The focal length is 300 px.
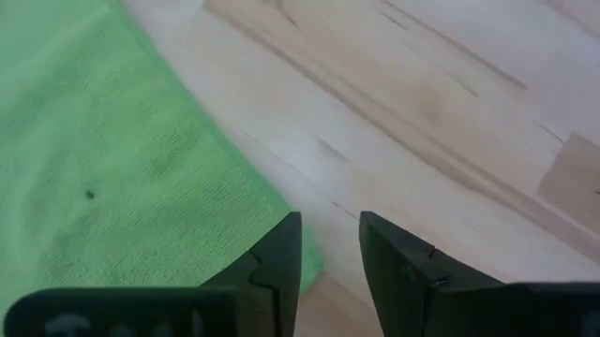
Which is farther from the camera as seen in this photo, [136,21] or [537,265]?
[136,21]

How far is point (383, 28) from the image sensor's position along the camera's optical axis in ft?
0.575

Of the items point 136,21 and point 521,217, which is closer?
point 521,217

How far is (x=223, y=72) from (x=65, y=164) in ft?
0.315

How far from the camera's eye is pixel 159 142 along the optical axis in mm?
159

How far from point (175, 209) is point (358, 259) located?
92 mm

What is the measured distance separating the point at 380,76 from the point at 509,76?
0.233 ft

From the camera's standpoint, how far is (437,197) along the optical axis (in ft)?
0.487

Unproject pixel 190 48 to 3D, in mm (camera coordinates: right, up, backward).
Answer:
(-64, 70, -175)

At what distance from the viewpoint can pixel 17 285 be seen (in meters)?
0.140

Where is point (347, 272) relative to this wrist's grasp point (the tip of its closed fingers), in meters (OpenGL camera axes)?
(0.011, -0.029, -0.031)

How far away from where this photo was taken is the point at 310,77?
168 millimetres

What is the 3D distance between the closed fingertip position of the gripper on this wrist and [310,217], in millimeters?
39

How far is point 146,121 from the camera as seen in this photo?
163 millimetres

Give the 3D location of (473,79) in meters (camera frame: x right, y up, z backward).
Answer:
(0.095, 0.050, -0.165)

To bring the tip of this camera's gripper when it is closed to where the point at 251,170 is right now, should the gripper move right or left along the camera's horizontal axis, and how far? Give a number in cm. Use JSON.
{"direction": "left", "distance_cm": 3.5}

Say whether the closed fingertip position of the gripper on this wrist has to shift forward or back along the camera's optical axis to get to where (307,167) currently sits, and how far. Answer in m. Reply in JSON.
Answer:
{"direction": "forward", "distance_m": 0.045}

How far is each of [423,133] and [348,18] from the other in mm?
81

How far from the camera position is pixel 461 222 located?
0.475ft

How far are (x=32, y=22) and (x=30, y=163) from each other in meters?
0.091

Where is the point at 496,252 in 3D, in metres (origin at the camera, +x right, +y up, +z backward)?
(0.091, -0.038, -0.140)

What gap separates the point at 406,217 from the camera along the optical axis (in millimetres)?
146

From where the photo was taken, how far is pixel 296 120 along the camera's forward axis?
161 millimetres

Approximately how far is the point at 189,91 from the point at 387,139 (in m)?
0.110
